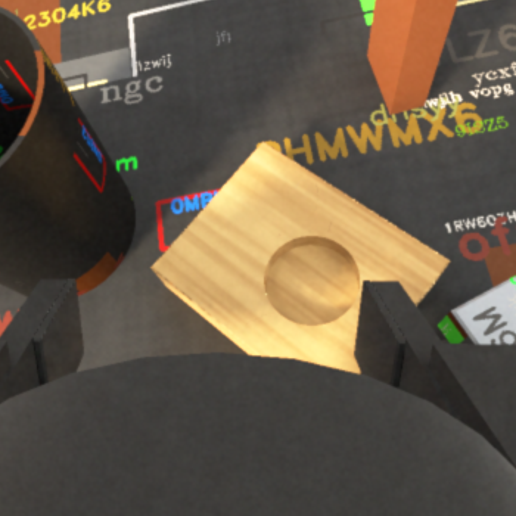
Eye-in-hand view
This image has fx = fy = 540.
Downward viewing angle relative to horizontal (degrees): 69
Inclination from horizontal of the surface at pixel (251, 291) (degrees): 0
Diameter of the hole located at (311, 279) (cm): 2.8
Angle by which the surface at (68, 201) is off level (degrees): 89
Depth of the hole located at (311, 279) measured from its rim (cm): 0.8
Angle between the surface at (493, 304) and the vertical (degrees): 90
